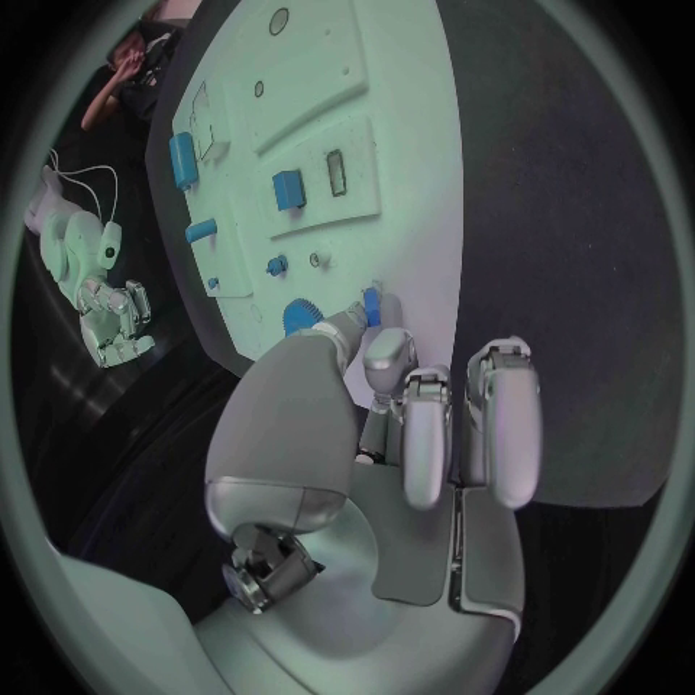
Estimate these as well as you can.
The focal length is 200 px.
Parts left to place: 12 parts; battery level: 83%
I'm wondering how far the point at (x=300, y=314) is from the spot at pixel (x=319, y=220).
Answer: Around 7.7cm
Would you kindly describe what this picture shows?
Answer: A grey robotic hand is reaching over a pale work surface with blue parts and pale boards on it, while another robotic hand and a person appear at the left.
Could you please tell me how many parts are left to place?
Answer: There are 12 parts left to place.
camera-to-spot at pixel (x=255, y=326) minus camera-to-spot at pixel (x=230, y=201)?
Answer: Around 9.4cm
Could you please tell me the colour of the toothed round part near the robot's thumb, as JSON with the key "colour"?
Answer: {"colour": "blue"}
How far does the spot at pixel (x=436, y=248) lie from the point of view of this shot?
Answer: Around 11.2cm
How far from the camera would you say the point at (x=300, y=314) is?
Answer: Around 18.7cm
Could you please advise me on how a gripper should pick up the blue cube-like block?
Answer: Grip it gently across two opposite sides and lift it straight up, keeping clear of the nearby parts.
